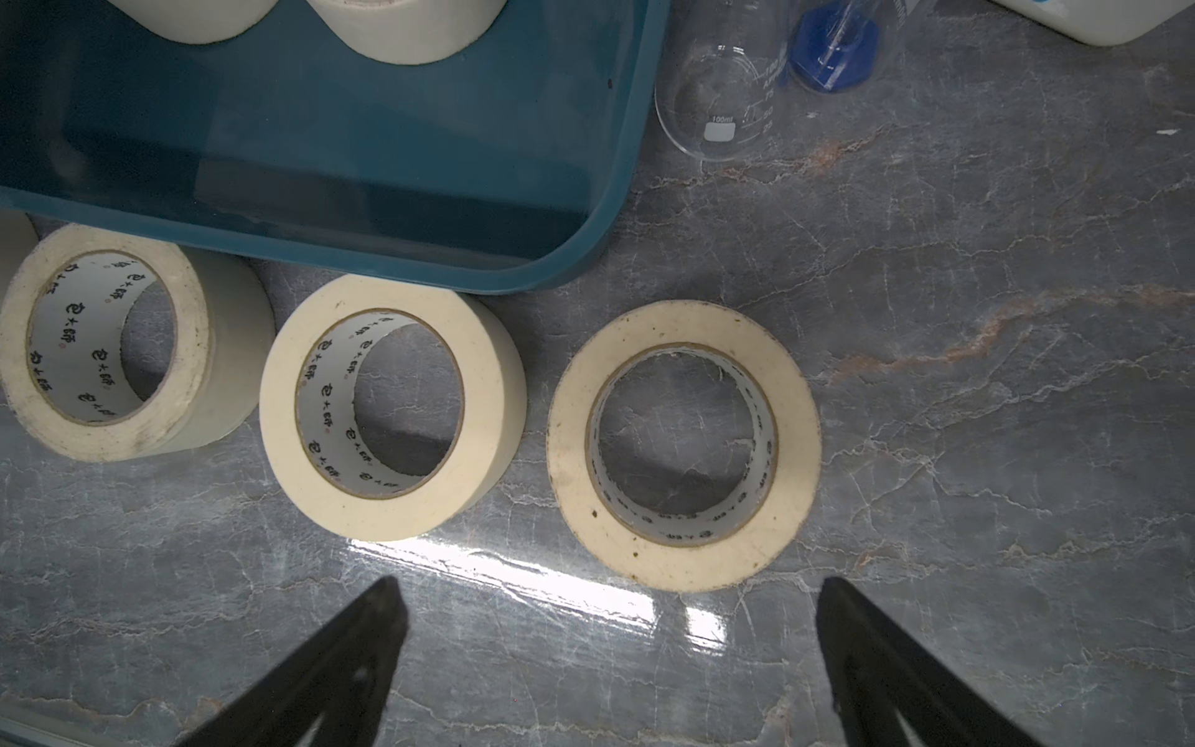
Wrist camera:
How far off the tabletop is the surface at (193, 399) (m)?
Measured up from the tabletop, the surface at (193, 399) is at 0.036m.

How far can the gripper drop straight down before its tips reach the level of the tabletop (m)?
The fingertips are 0.121m off the tabletop.

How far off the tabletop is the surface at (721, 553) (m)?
The surface at (721, 553) is 0.037m above the tabletop.

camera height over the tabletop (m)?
The camera is 0.218m above the tabletop.

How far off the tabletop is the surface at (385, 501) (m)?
The surface at (385, 501) is 0.037m above the tabletop.

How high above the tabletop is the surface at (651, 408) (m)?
The surface at (651, 408) is 0.000m above the tabletop.

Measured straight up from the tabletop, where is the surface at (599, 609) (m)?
The surface at (599, 609) is 0.000m above the tabletop.

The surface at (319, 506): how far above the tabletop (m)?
Measured up from the tabletop, the surface at (319, 506) is at 0.037m.

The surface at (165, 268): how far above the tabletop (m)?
Measured up from the tabletop, the surface at (165, 268) is at 0.037m.

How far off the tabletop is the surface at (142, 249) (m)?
The surface at (142, 249) is 0.037m above the tabletop.

